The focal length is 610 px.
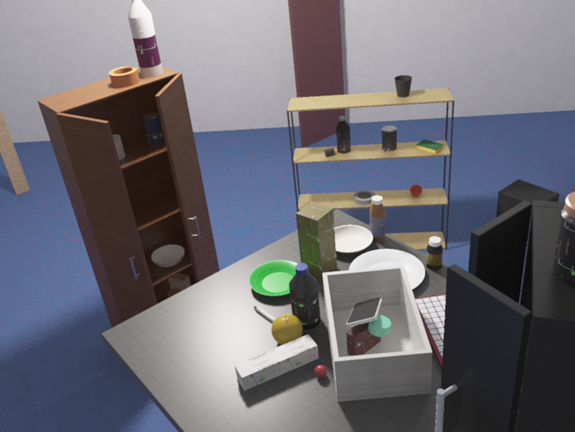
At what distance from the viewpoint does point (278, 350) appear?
4.574 ft

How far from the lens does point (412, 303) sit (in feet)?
4.488

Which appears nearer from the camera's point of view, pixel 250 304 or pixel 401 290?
pixel 401 290

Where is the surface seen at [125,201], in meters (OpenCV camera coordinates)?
(-0.586, -0.053, 2.196)

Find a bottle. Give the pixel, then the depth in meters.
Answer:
[377, 219], 1.756 meters

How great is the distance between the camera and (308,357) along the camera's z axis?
1400mm

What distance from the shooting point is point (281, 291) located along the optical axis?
1636mm

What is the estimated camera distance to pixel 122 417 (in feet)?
8.115

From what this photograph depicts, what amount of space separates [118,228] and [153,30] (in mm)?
774

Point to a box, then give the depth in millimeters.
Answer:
(360, 340), 1380 millimeters

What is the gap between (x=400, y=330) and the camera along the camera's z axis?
146.7 cm

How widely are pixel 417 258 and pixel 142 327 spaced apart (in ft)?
2.498

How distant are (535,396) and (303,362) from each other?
2.245 ft

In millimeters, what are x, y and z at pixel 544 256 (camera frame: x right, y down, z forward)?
(346, 55, 817)

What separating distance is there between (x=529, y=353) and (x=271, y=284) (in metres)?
0.978

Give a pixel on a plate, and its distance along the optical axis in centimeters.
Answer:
(272, 277), 169.2 centimeters

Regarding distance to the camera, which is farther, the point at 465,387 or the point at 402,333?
the point at 402,333

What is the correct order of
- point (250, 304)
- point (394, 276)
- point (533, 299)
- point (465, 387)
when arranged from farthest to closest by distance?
point (250, 304) > point (394, 276) > point (465, 387) > point (533, 299)

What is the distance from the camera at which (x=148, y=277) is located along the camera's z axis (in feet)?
7.794

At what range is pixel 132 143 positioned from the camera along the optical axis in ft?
8.543
